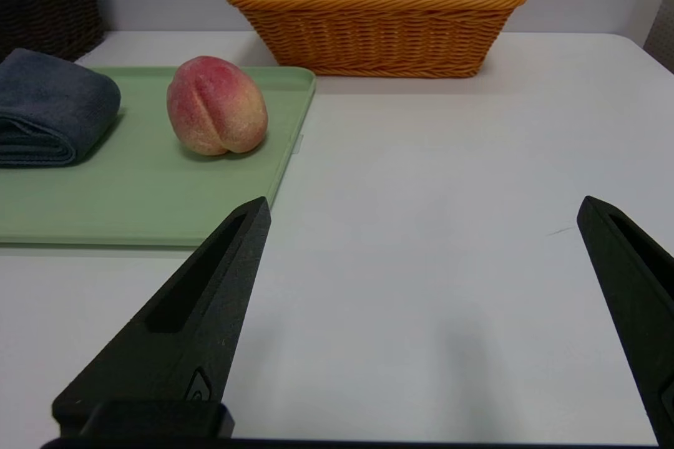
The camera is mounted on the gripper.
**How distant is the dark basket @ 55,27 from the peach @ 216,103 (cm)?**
35.4

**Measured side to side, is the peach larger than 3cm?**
Yes

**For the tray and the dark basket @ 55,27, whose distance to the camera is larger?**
dark basket

